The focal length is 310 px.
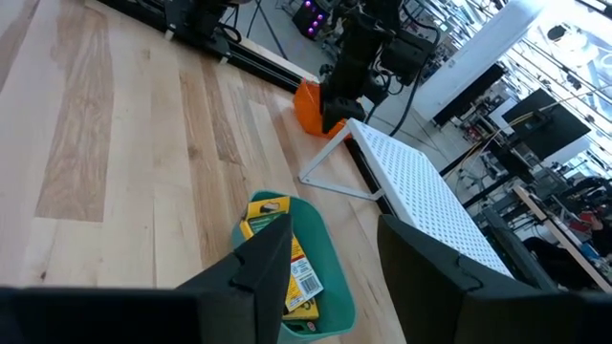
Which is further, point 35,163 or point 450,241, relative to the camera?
point 450,241

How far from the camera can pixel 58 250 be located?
239mm

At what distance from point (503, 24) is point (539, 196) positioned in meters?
2.797

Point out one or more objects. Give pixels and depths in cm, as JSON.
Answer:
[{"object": "yellow-and-green crayon boxes", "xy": [305, 279], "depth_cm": 33.0}]

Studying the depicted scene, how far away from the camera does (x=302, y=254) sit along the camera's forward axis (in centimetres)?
35.1

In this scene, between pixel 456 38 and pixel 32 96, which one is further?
pixel 456 38

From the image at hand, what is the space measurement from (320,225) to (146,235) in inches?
7.38

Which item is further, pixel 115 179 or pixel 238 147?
pixel 238 147

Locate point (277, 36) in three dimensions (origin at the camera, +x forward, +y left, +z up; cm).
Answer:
(398.6, 36.8, 177.1)

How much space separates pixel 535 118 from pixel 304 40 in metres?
3.213

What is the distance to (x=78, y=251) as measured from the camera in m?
0.246

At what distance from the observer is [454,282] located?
0.200 ft

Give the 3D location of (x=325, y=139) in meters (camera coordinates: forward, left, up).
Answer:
(0.700, -0.043, 0.078)

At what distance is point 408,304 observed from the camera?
0.081 meters

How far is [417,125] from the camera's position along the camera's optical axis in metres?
4.905

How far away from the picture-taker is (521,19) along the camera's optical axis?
163.95 inches

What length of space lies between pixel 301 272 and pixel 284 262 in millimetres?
255

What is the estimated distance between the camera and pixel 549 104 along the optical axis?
116.05 inches
